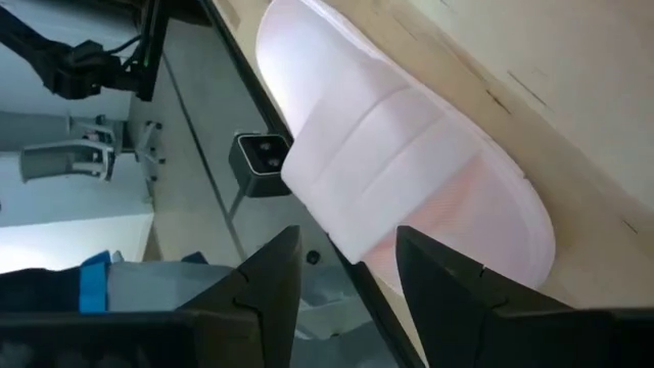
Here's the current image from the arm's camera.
Find the distance between the surface at (192, 134) and the camera. I need it in mm. Just the number.
Answer:
2838
Would the surface at (281, 349) be farther from the viewpoint than the surface at (530, 176)?
Answer:
No
Looking at this photo, what's the depth of the surface at (633, 241)? I need it in mm. Just the number.
Answer:
130
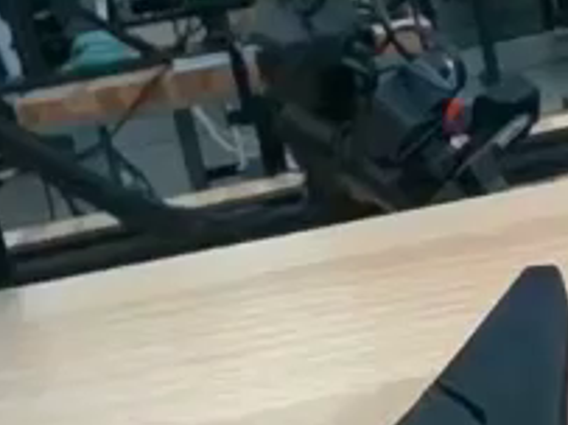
Find the distance between the surface at (370, 197) and the camera. I need it in mm. Just the number.
Answer:
583
Would the surface at (530, 378) be farther from the viewpoint than the surface at (365, 395)?
Answer:
No
Looking at this photo, what's the depth of the surface at (146, 378)? I need it in mm. Just the number.
Answer:
245
